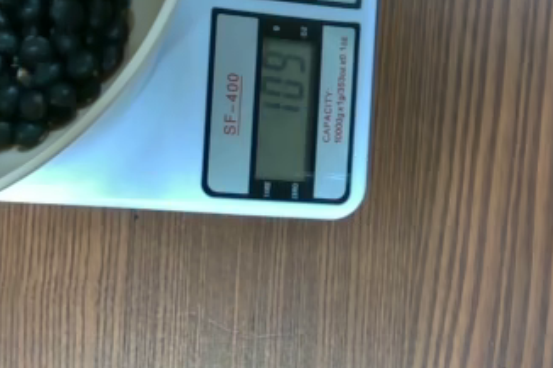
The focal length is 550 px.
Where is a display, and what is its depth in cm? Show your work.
Position in the image: (282, 155)
Endpoints: (282, 179), (289, 41)
Span in pixels = √((289 − 282)² + (179 − 41)²) = 138 px
True span ≈ 5.1 cm
Depth = focal length × true span / span in pixels = 550 × 5.1 / 138 = 20.3 cm
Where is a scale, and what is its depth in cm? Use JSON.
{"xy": [236, 139], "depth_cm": 20.0}
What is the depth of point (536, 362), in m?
0.227
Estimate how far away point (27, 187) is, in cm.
19.4
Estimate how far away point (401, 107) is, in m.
0.221
